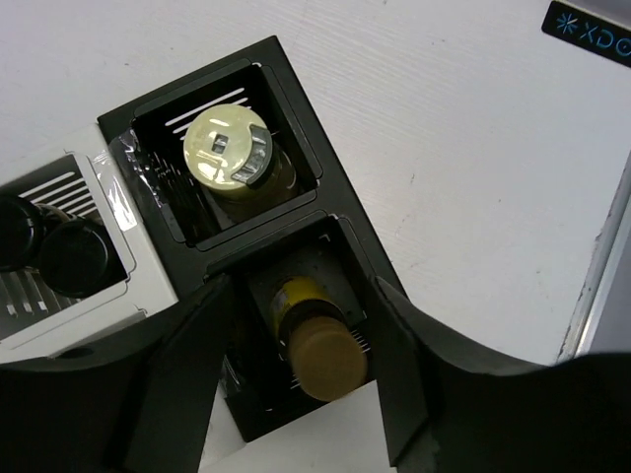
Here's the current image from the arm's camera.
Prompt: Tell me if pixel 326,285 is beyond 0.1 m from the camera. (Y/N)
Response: Y

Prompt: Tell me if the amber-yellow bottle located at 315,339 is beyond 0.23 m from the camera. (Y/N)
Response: N

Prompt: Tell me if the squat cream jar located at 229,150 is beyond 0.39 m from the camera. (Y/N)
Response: N

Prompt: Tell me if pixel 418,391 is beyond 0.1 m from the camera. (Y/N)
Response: N

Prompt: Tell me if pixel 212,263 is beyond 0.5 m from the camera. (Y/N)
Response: N

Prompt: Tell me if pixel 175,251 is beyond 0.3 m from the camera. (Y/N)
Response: N

